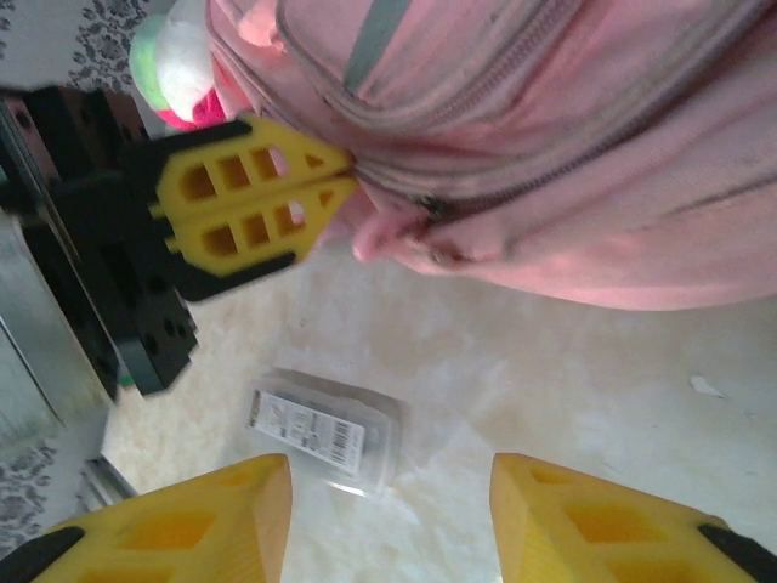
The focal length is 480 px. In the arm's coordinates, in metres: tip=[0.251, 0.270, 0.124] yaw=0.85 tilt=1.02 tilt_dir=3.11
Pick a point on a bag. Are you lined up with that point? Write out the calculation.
Bag: pixel (545, 146)
Going straight down, the gripper lands at: (620, 452)
Gap right in the picture ≈ 0.022 m, ignoring height (the point only appears left of the landing spot because of the viewpoint)
Gap up in the picture ≈ 0.079 m
Picture right, in the arm's axes = (cos(yaw), sin(yaw)) = (cos(0.85), sin(0.85)) = (0.660, 0.751)
Picture up, in the arm's axes = (-sin(yaw), cos(yaw)) = (-0.751, 0.660)
Move = gap right × picture right + gap up × picture up = 0.022 × (0.660, 0.751) + 0.079 × (-0.751, 0.660) = (-0.045, 0.069) m
New position = tip + move = (0.251, 0.270) + (-0.045, 0.069) = (0.206, 0.339) m
Length of the move = √((-0.045)² + 0.069²) = 0.082 m
Lined up (within 0.02 m)? 0.082 ≥ 0.02, so no
